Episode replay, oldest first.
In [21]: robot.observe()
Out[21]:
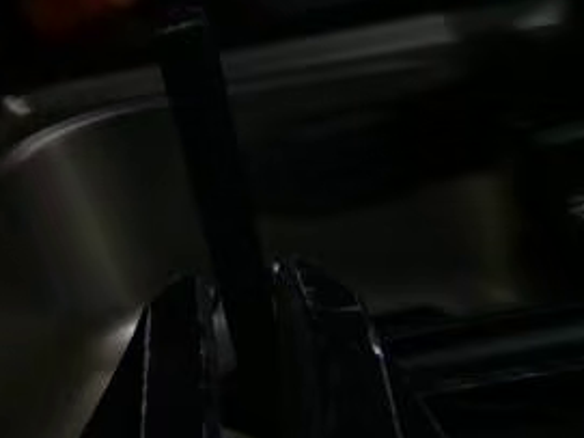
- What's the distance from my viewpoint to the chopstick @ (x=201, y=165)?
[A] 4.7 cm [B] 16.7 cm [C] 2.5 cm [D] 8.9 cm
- [D] 8.9 cm
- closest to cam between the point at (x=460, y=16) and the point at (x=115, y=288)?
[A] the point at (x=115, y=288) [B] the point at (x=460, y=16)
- [B] the point at (x=460, y=16)
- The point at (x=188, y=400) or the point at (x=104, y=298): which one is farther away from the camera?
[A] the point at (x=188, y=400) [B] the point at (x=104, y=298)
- [B] the point at (x=104, y=298)
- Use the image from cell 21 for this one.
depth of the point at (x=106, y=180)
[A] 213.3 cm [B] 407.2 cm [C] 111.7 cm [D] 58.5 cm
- [D] 58.5 cm
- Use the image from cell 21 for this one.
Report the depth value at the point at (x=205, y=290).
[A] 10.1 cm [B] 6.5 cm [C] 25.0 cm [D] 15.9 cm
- [A] 10.1 cm
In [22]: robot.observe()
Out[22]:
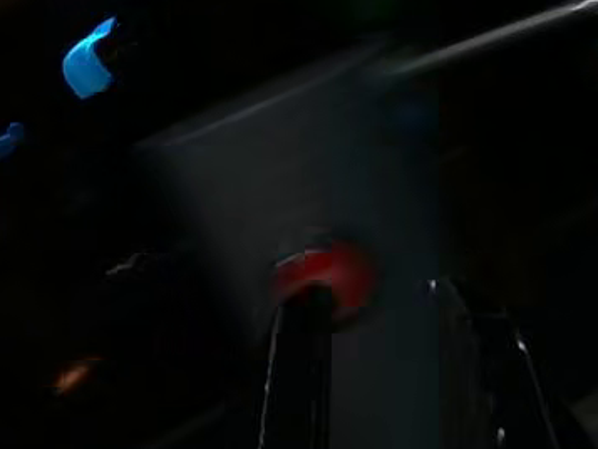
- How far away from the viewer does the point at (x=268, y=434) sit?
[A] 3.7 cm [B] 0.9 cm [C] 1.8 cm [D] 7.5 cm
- [D] 7.5 cm
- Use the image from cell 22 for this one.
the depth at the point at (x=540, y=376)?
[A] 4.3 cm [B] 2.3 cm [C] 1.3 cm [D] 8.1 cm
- [D] 8.1 cm
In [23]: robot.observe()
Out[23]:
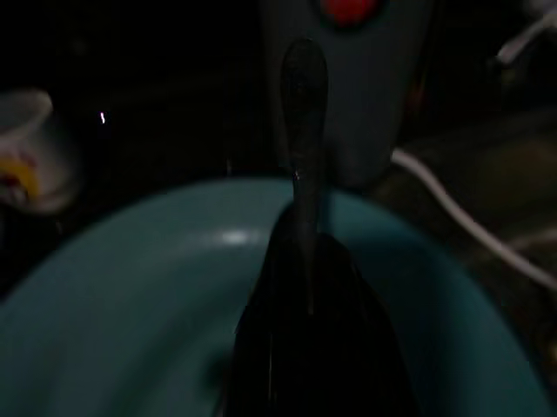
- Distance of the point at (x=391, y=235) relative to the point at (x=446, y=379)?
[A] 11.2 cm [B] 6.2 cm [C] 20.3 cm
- [B] 6.2 cm
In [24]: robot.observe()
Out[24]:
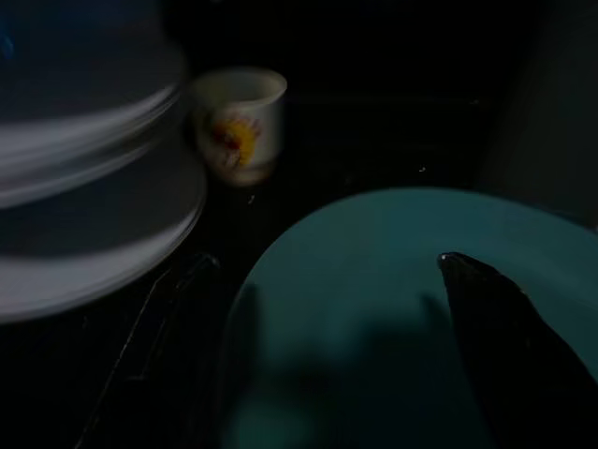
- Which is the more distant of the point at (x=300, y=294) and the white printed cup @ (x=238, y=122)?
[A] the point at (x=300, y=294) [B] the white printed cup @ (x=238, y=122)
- [B] the white printed cup @ (x=238, y=122)
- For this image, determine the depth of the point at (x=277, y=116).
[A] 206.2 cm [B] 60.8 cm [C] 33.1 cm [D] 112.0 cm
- [C] 33.1 cm
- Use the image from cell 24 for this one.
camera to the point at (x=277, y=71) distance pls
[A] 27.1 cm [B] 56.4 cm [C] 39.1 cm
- [C] 39.1 cm
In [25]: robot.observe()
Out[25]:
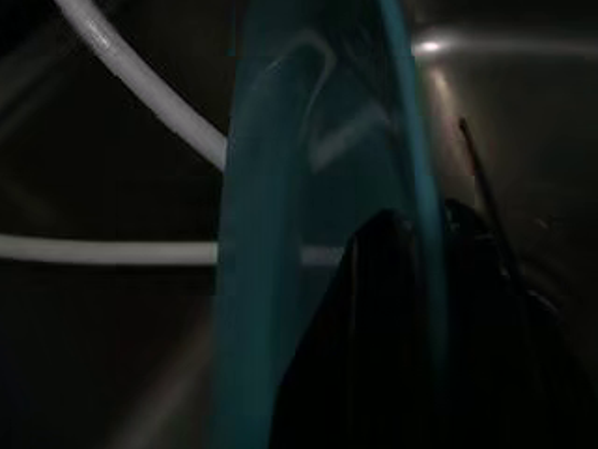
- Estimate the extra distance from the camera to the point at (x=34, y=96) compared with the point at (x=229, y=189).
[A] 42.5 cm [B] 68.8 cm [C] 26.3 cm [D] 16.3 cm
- [D] 16.3 cm
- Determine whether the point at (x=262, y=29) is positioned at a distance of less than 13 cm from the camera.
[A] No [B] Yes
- [A] No
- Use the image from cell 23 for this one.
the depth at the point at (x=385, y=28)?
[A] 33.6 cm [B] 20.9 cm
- [B] 20.9 cm
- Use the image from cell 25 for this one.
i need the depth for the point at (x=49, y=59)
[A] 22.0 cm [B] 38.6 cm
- [B] 38.6 cm
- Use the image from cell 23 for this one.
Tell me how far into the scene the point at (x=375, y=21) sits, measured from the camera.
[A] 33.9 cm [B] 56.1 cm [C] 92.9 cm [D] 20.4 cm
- [D] 20.4 cm
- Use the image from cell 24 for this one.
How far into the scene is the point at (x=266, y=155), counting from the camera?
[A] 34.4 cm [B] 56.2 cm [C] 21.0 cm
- [A] 34.4 cm
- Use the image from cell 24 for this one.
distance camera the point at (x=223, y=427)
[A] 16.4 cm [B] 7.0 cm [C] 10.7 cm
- [C] 10.7 cm
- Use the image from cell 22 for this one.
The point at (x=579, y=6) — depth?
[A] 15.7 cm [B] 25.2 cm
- [B] 25.2 cm
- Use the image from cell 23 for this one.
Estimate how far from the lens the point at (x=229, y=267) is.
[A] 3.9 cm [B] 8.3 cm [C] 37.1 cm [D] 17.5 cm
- [D] 17.5 cm
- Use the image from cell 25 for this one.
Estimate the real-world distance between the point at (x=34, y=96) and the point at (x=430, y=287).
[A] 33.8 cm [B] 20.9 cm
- [A] 33.8 cm
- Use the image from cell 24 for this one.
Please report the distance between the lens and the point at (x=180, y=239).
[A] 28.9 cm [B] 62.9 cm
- [A] 28.9 cm
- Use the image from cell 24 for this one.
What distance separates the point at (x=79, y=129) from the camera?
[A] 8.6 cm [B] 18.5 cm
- [B] 18.5 cm
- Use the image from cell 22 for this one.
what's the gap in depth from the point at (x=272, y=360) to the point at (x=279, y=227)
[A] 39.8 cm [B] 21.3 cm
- [B] 21.3 cm
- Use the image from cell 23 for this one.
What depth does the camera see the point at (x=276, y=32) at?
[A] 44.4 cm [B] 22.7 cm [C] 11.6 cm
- [B] 22.7 cm
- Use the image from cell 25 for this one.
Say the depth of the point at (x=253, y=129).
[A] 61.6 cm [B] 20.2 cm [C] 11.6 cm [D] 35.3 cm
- [B] 20.2 cm
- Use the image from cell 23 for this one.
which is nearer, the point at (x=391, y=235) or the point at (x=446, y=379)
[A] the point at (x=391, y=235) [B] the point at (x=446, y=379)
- [B] the point at (x=446, y=379)
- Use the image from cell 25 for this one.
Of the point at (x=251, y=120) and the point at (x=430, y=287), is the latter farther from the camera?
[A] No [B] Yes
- [A] No
